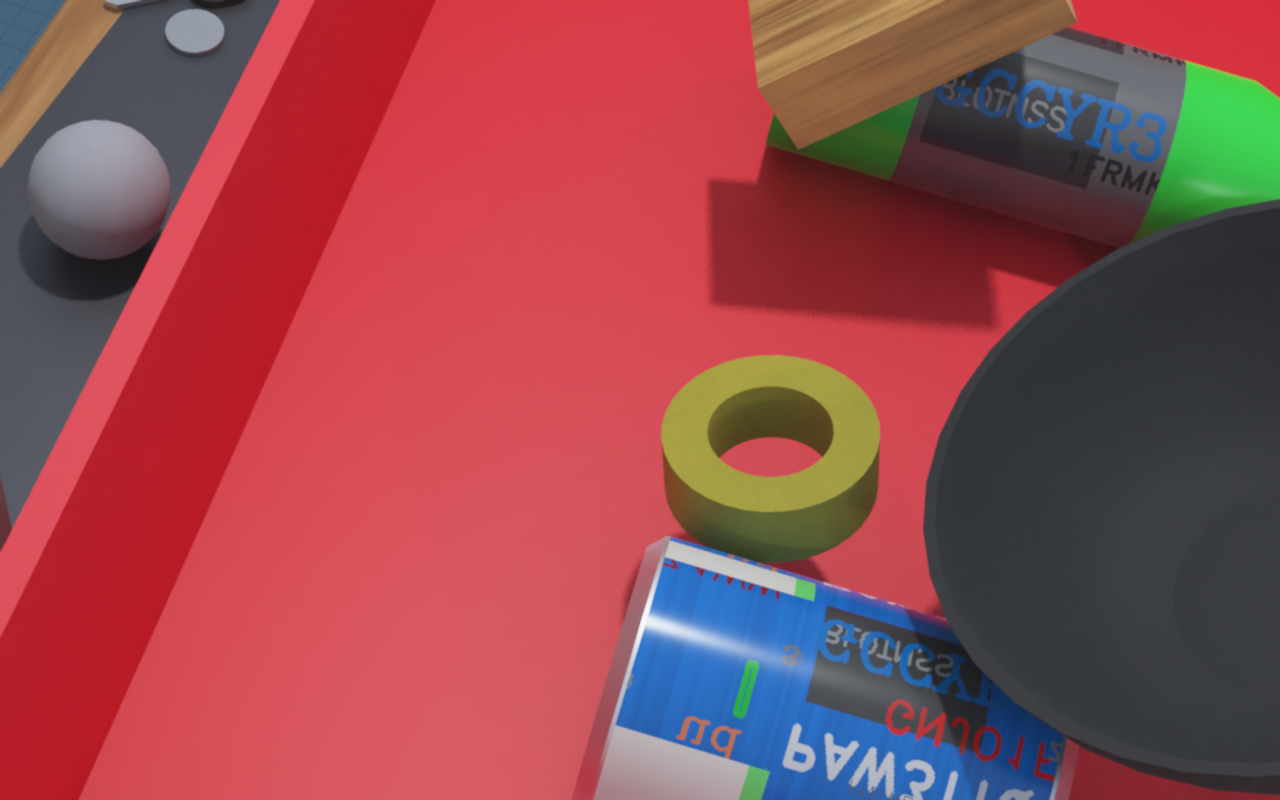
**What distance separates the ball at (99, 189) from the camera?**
About 0.597 metres.

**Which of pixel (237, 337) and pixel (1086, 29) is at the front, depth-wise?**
Pixel (237, 337) is nearer the lens.

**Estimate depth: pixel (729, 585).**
Maybe 0.510 metres.

